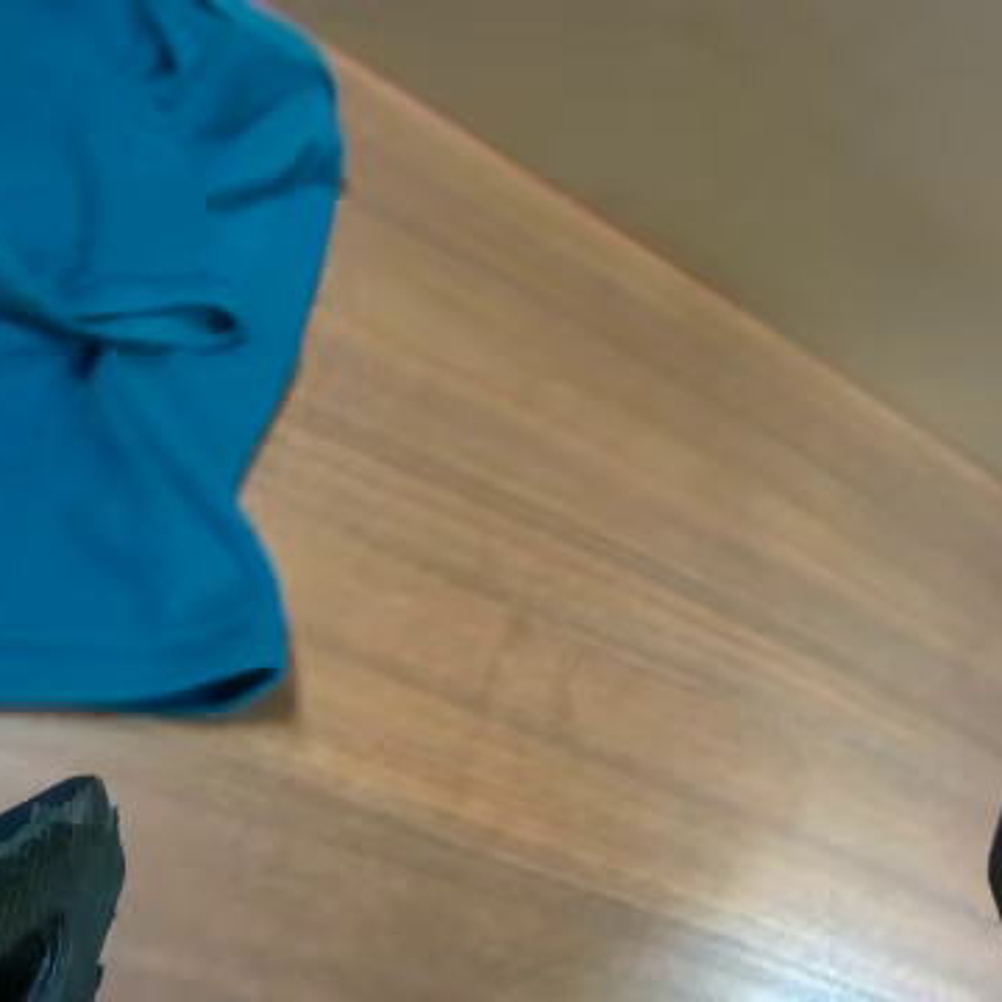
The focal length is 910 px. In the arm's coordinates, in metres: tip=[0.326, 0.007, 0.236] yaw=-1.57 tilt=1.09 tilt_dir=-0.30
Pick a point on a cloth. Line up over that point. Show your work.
Cloth: at (9, 185)
Where the gripper would land: (160, 968)
Offset right in the image ≈ -0.121 m
Offset up in the image ≈ 0.260 m
Image right, in the arm's axes = (cos(yaw), sin(yaw)) = (cos(-1.57), sin(-1.57)) = (0.001, -1.000)
Image up, in the arm's axes = (-sin(yaw), cos(yaw)) = (1.000, 0.001)
Move = offset right · image right + offset up · image up = -0.121 · (0.001, -1.000) + 0.260 · (1.000, 0.001) = (0.260, 0.121) m
New position = tip + move = (0.326, 0.007) + (0.260, 0.121) = (0.586, 0.128) m
Distance to move = √(0.260² + 0.121²) = 0.287 m
Lined up already (within 0.02 m)? 0.287 ≥ 0.02, so no
